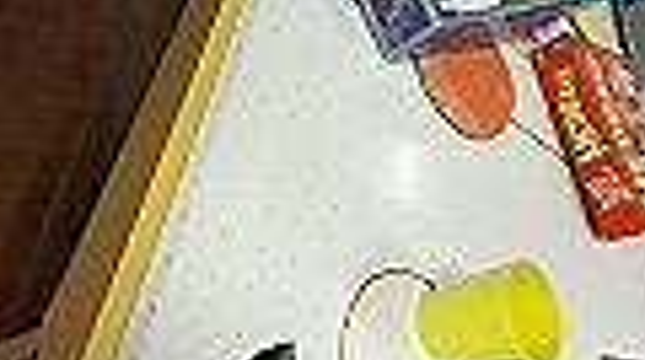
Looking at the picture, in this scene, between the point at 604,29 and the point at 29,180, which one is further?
the point at 29,180

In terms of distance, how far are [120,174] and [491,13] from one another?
0.33 meters

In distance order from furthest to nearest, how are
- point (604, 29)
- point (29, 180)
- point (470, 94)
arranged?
point (29, 180)
point (604, 29)
point (470, 94)

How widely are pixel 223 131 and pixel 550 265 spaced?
1.234ft

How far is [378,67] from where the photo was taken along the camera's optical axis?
433 mm

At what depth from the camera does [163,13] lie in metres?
1.25

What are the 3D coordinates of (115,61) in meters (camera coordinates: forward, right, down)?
(1.134, -0.467, -0.270)

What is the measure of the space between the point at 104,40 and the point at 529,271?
1094 mm

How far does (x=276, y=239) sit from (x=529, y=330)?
198mm

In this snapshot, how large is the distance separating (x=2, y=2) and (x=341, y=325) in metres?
1.08

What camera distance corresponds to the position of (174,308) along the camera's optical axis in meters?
0.27

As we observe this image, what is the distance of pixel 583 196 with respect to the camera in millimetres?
592

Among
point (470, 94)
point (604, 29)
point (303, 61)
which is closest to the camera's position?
point (303, 61)

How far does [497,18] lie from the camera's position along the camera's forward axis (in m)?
0.44

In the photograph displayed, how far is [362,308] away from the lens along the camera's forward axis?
33.9 cm

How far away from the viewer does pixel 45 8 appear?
1084 millimetres

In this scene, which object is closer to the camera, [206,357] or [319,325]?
[206,357]

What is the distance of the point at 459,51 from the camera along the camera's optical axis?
0.51 metres

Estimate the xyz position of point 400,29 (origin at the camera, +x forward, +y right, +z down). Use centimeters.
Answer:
(41.0, 6.7, -13.0)

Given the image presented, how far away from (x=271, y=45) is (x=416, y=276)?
0.684 ft

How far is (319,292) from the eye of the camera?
323mm

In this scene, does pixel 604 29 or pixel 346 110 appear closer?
pixel 346 110

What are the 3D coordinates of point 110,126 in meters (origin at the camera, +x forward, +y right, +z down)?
(1.082, -0.454, -0.117)
